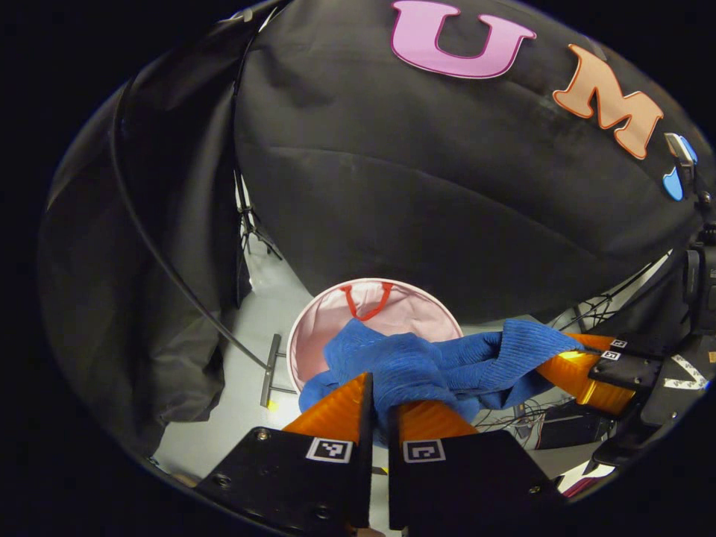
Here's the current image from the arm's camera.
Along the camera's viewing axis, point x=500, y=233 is 0.51 m out.
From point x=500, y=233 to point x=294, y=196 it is 0.54 m.
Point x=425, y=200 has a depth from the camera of 0.52 m.
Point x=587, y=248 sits 0.41 m from the camera.
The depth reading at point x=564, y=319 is 1.04 m.
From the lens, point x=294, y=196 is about 0.60 m away.
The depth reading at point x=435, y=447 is 0.06 m.
